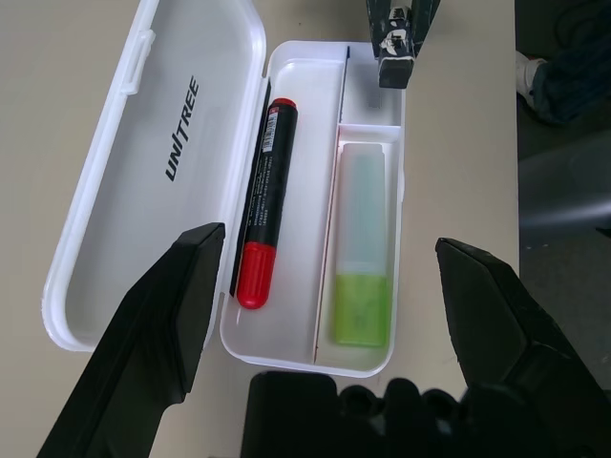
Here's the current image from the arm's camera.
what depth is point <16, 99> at 10.5 inches
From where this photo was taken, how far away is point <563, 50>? 41.2 inches
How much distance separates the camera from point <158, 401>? 3.3 inches
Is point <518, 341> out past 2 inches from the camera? yes
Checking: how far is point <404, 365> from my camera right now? 7.3 inches
